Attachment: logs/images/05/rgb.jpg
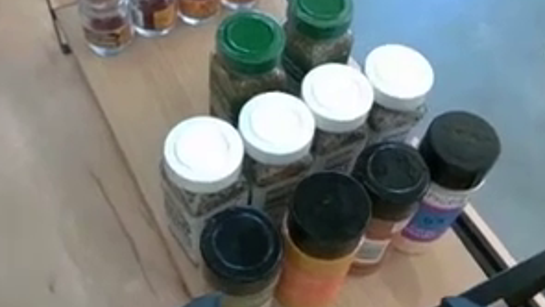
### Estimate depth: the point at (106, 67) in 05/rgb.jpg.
0.505 m.

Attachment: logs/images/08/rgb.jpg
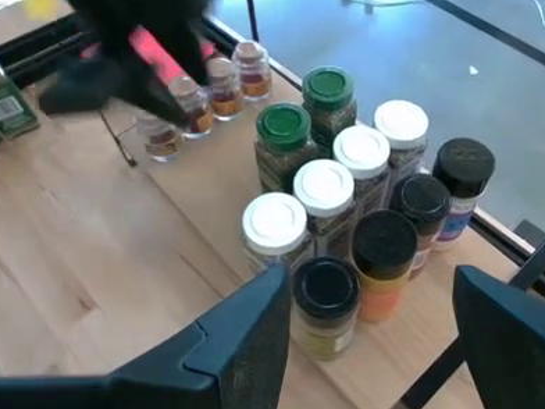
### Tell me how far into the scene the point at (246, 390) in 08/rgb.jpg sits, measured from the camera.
0.072 m.

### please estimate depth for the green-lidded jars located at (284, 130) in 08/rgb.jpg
0.363 m.

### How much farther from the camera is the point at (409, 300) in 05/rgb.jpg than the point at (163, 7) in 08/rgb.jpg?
0.100 m.

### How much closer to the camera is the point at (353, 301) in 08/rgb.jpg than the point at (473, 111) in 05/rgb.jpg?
1.364 m.

